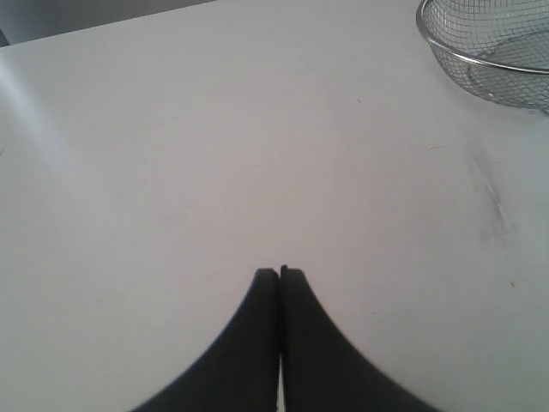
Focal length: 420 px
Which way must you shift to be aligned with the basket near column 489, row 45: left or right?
right

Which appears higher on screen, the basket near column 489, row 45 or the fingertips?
the basket near column 489, row 45

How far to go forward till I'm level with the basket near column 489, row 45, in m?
0.344

